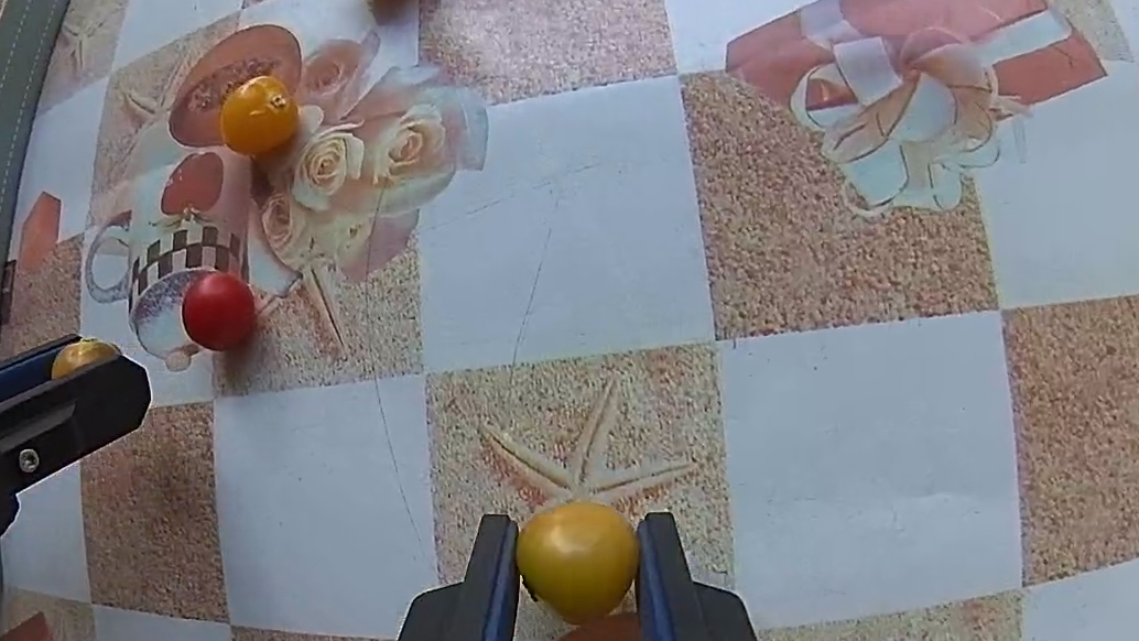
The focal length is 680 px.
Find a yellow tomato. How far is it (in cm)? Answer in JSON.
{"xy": [574, 551], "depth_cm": 10.8}
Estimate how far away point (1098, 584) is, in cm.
11.5
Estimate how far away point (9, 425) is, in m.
0.103
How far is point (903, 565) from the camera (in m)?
0.127
